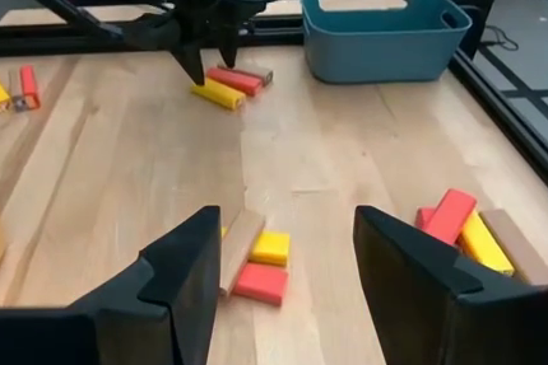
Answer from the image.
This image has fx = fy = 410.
If a banner gradually covered the image from the top down, which of the red block at (261,279) or the yellow block at (217,92) would be hidden first?
the yellow block
Applying a synthetic depth-of-field filter focused right near the lens, which would lose more detail, the red block at (261,279) or the yellow block at (217,92)?
the yellow block
